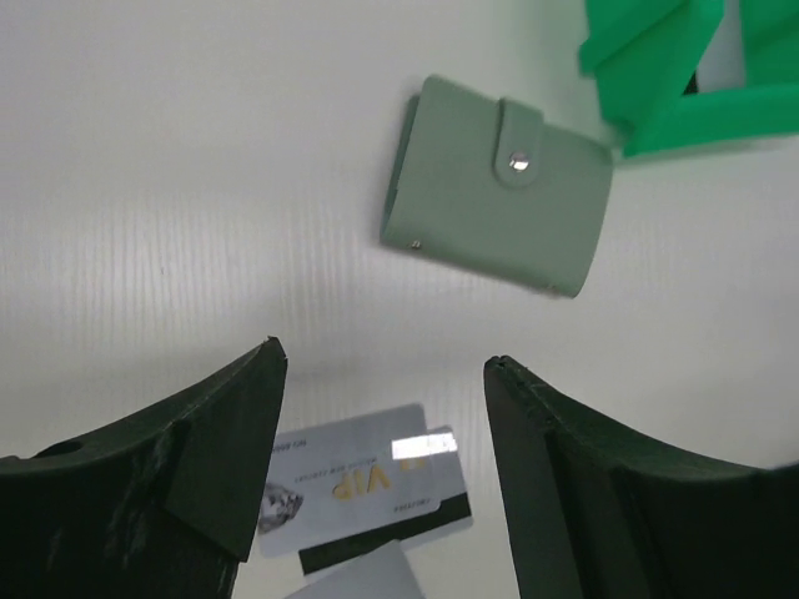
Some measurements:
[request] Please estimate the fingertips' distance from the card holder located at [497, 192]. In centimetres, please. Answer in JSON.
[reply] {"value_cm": 12.0}
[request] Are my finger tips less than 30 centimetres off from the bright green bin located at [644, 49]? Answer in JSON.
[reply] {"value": true}
